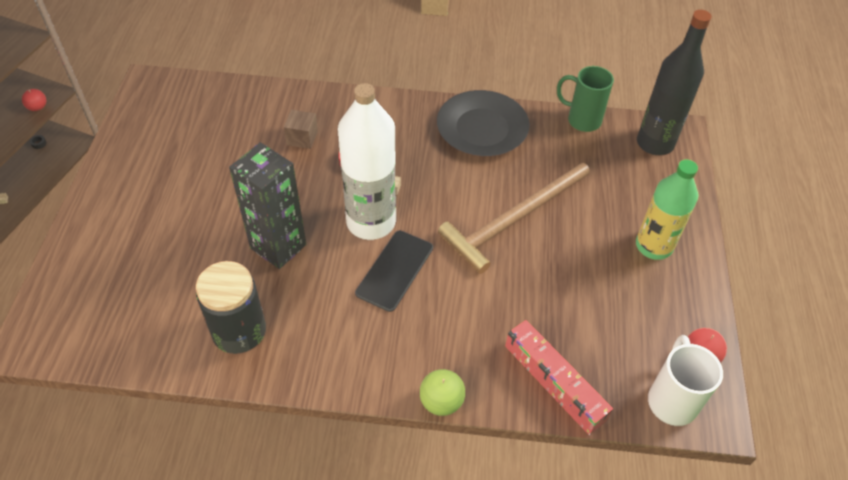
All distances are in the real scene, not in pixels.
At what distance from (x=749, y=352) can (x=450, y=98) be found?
1.237 metres

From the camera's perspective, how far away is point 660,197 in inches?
50.55

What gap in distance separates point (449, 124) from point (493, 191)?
0.592ft

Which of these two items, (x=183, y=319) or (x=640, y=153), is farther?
(x=640, y=153)

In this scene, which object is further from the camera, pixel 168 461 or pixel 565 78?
pixel 168 461

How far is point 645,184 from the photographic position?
149.1cm

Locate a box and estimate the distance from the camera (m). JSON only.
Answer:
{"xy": [558, 377], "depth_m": 1.195}

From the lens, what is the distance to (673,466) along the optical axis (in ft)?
6.677

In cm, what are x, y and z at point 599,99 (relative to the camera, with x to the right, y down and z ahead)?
(33.2, -26.6, 150.1)

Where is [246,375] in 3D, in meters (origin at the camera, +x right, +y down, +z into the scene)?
(-0.277, 0.211, 1.236)

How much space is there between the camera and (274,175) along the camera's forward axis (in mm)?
1202

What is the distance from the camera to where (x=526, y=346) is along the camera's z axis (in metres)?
1.226

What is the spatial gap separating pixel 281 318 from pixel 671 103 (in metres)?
0.786

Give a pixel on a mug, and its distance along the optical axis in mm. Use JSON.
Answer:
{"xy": [587, 98], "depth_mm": 1503}

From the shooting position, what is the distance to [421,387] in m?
1.182

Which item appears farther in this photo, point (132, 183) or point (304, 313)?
point (132, 183)

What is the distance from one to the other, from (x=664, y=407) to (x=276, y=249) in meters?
0.659

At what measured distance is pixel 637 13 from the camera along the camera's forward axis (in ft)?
10.313

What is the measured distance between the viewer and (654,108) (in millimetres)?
1463
